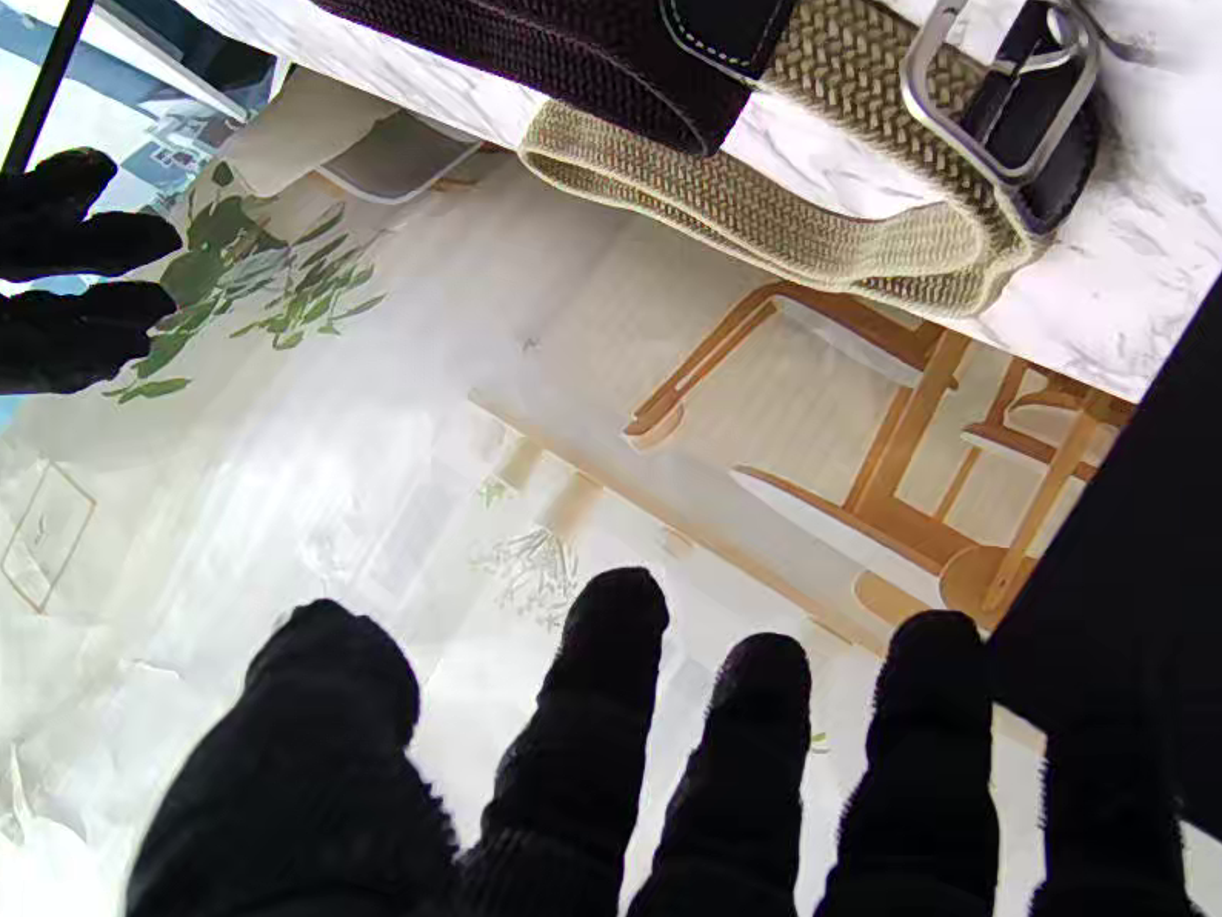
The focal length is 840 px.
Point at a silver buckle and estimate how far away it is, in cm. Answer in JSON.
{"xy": [967, 146], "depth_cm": 19.7}
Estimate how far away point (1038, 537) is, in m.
0.527
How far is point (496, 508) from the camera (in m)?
0.643
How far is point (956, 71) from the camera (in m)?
0.236
